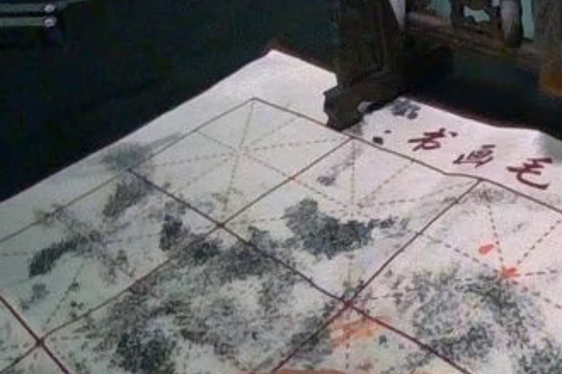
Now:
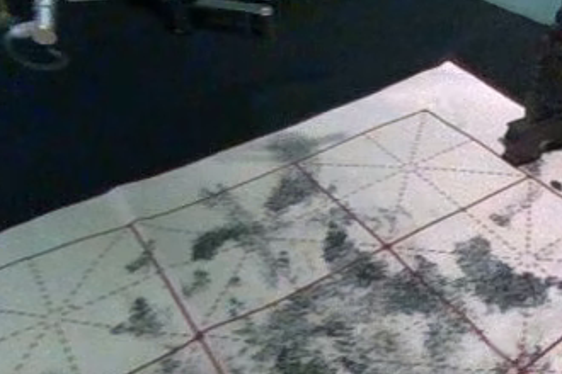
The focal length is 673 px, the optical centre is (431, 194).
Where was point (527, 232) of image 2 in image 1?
[351, 185]
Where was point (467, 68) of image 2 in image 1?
[291, 53]
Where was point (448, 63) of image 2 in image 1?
[273, 52]
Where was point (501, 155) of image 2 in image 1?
[326, 124]
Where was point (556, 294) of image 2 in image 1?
[378, 233]
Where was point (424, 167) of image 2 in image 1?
[254, 149]
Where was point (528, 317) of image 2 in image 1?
[353, 257]
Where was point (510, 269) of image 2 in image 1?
[336, 221]
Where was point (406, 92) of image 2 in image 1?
[234, 85]
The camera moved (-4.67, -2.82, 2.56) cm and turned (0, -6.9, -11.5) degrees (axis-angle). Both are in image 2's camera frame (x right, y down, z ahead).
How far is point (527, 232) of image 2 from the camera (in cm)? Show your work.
In image 1: (351, 185)
Lens distortion: small
Without the rotation = (351, 185) rotated by (0, 6.9, 11.5) degrees = (435, 177)
Parallax in x = 435 - 527 = -92 px
Pixels from centre = 435 - 431 = 4 px
Depth = (focal length * move right - pixels from centre * move ahead) / parallax = (673 * (-4.67) - 4 * 2.56) / (-92) = (-3142.91 - 10.24) / (-92) = -3153.15 / (-92) = 34.3 cm
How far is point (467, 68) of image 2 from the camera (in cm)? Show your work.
In image 1: (291, 53)
Lens distortion: small
Without the rotation = (291, 53) rotated by (0, 6.9, 11.5) degrees = (404, 38)
Parallax in x = 404 - 467 = -63 px
Pixels from centre = 404 - 431 = -27 px
Depth = (focal length * move right - pixels from centre * move ahead) / parallax = (673 * (-4.67) - (-27) * 2.56) / (-63) = (-3142.91 - (-69.12)) / (-63) = -3073.79 / (-63) = 48.8 cm
